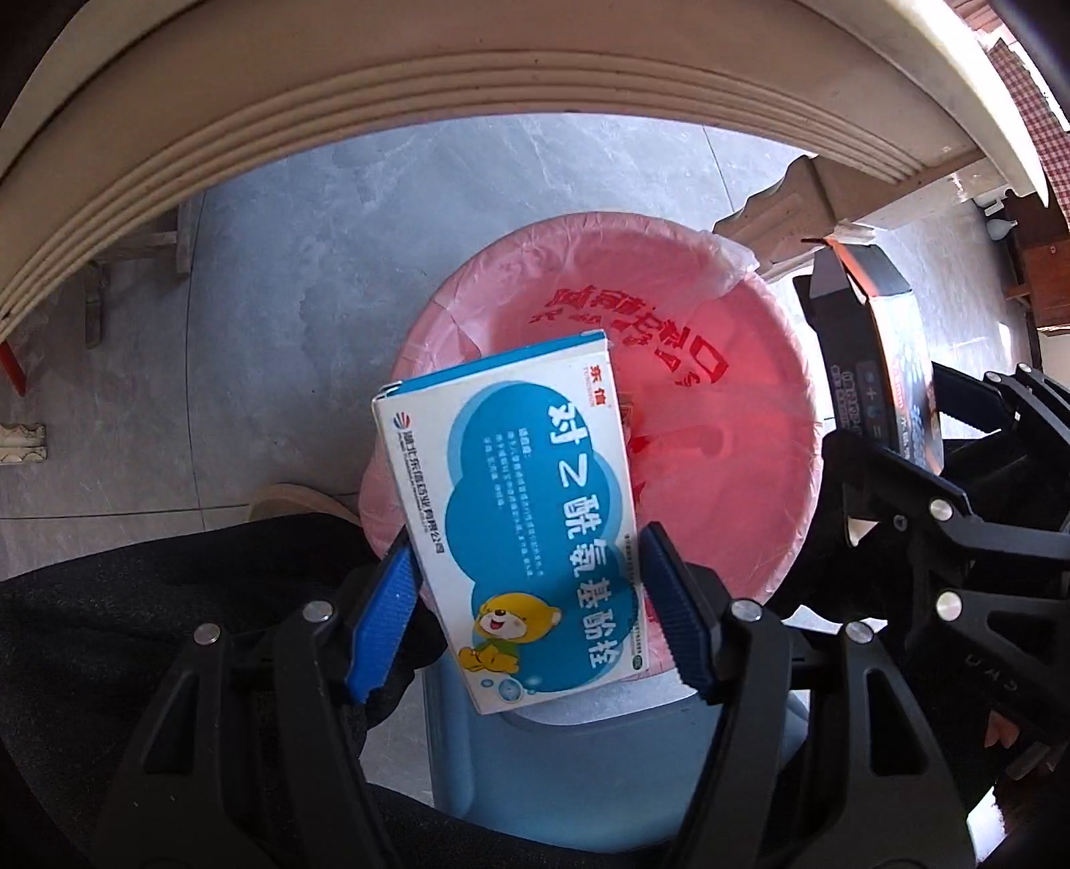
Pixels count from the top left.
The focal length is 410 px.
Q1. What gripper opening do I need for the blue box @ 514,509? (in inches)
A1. My estimate is 2.4 in.

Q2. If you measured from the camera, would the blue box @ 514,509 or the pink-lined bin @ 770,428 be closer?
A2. The blue box.

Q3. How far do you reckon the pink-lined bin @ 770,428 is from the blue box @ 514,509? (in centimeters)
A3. About 22.4 cm.

